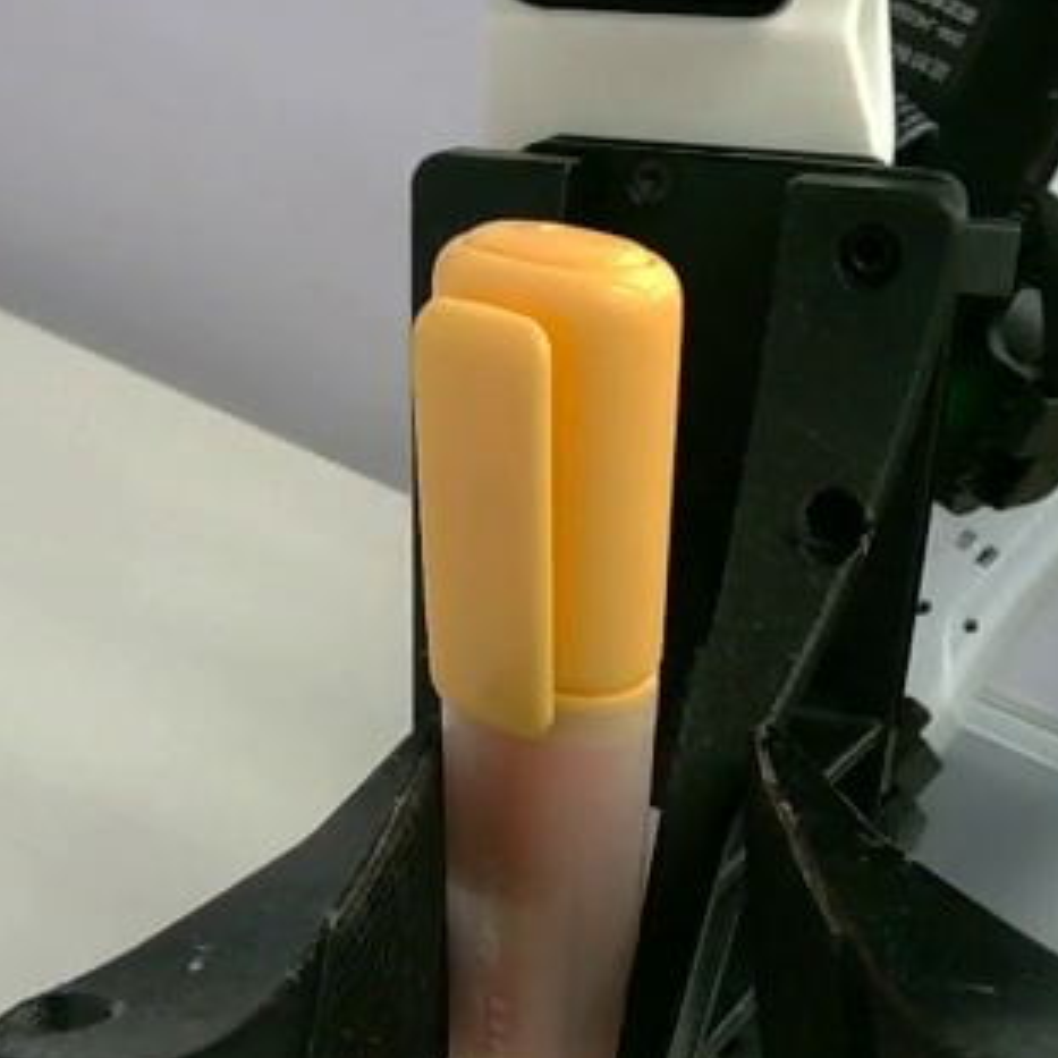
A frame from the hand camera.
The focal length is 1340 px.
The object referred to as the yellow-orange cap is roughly 4.6 centimeters long.
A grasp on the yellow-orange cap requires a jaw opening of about 2.2 centimeters.
